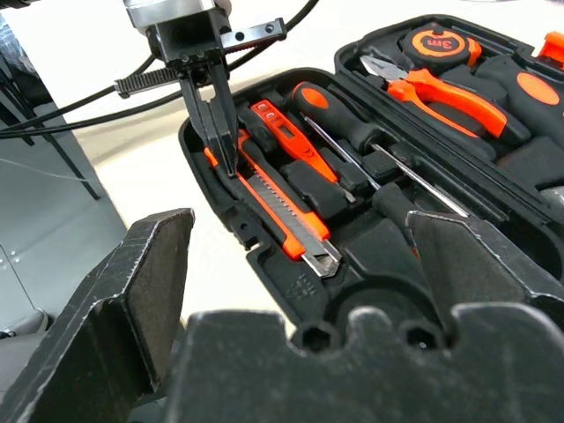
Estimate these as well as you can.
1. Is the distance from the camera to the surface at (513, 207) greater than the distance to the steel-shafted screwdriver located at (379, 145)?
no
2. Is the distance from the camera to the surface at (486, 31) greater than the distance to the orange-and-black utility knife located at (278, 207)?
yes
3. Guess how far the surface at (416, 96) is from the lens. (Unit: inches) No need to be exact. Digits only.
10
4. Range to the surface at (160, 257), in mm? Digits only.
74
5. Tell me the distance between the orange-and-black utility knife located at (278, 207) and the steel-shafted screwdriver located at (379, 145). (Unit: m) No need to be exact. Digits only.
0.09
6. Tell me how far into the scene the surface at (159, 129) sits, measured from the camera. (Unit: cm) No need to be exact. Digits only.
31
